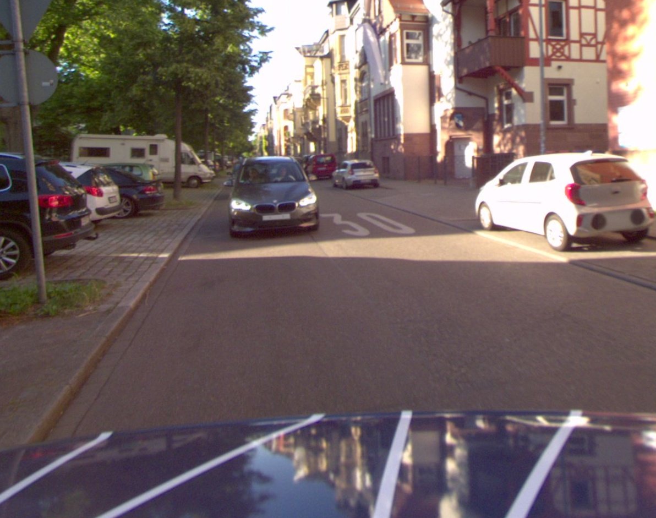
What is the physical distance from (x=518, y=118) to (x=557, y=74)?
8.51 ft

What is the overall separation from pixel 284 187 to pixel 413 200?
7.56 metres

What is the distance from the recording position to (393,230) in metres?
11.2

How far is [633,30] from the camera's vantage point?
30.6 ft

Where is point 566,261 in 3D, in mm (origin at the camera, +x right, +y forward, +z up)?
(3613, 7220, -74)

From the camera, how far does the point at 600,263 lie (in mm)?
6926

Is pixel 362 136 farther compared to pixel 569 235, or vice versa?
pixel 362 136

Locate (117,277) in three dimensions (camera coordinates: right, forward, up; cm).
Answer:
(-295, 803, -20)

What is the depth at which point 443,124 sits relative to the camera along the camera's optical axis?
2432 cm

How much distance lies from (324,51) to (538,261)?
171ft

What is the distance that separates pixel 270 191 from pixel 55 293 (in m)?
4.23

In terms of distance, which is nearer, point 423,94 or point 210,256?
point 210,256

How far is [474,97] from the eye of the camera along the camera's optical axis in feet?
75.7

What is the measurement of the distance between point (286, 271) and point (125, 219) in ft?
26.5

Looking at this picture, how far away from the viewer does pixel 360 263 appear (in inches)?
312

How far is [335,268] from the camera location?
778 cm

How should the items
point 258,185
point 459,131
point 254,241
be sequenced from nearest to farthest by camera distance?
point 254,241 < point 258,185 < point 459,131

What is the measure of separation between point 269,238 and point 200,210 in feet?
23.8

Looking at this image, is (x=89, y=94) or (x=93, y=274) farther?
(x=89, y=94)

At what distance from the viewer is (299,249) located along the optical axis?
31.0 ft

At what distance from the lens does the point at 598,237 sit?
6.86m

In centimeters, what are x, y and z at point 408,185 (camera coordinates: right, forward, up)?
(392, 2340, 342)

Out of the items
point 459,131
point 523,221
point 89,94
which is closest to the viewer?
point 523,221
